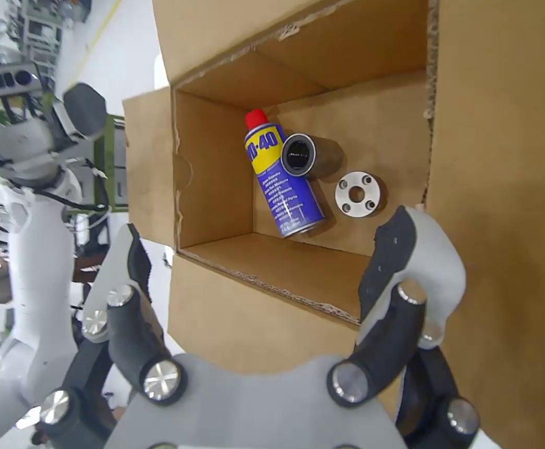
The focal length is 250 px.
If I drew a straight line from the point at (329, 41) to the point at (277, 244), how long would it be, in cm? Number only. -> 26.7
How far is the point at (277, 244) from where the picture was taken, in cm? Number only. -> 38.5
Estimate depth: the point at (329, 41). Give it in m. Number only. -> 0.206
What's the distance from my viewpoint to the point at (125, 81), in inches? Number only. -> 91.3
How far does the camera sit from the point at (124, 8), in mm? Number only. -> 2231
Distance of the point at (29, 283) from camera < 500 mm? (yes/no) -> Yes.
